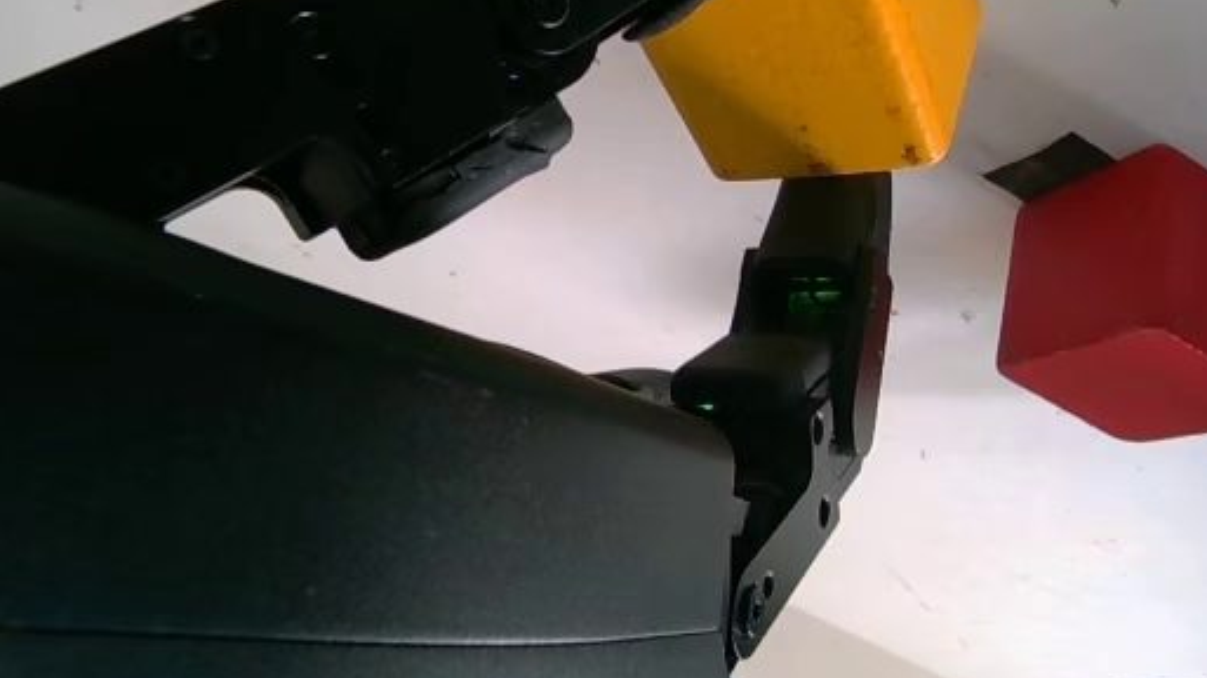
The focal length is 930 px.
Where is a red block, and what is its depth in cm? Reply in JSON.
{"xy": [1151, 304], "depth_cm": 19.1}
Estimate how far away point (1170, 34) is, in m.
0.185
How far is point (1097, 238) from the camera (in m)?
0.213
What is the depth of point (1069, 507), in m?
0.410
